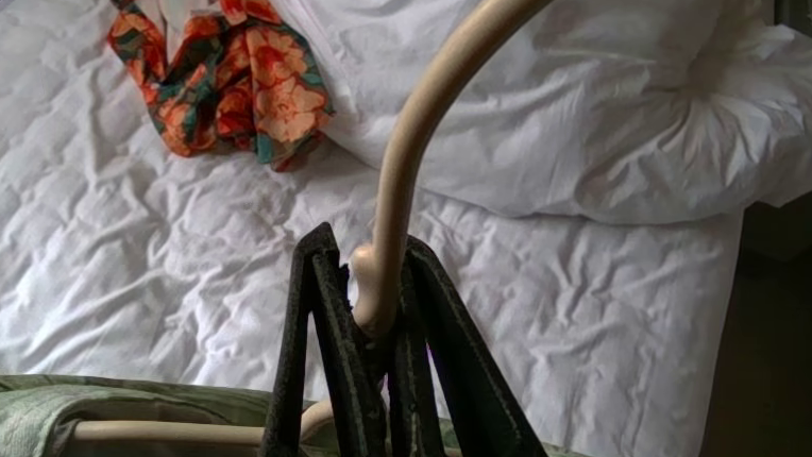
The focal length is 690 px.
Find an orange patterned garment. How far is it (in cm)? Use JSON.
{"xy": [229, 80], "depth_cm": 90.6}
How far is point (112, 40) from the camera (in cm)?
102.3
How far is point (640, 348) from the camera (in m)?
0.876
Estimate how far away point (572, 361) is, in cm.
85.2
